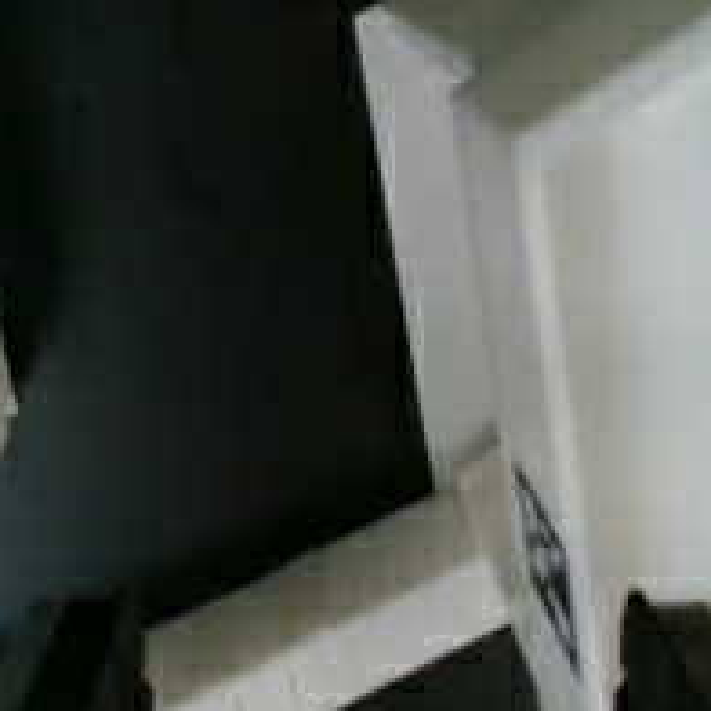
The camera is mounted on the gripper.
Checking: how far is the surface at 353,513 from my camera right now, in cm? It's about 18.5 cm away.
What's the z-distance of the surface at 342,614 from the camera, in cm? Depth: 17.0 cm.
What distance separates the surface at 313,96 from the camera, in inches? The camera is 6.2 in from the surface at 313,96.
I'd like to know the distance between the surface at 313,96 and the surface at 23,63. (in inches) Straight line: 2.9 in.
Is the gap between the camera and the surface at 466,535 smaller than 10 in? yes
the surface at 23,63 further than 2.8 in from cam yes
